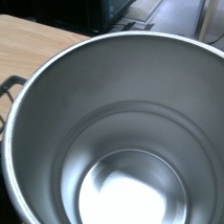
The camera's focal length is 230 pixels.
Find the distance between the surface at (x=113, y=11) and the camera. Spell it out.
One hundred sixty-three centimetres
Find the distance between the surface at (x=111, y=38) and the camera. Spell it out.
Eight centimetres
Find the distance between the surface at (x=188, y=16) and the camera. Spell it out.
One hundred eighty-five centimetres
